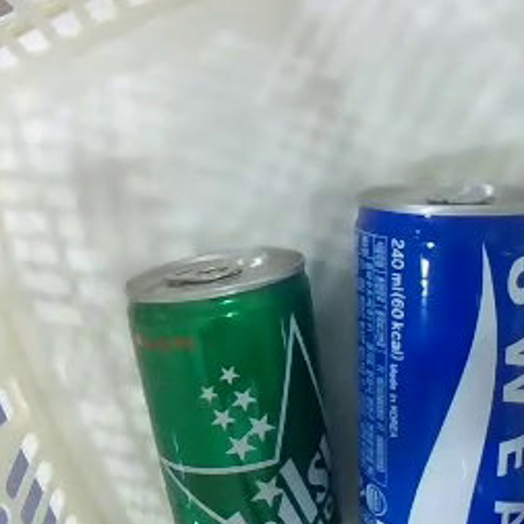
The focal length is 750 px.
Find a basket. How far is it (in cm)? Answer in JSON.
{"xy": [9, 85], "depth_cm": 21.0}
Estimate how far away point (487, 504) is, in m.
0.194
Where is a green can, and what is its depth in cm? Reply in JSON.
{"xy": [220, 319], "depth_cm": 18.4}
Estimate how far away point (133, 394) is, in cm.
24.9
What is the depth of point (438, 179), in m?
0.214
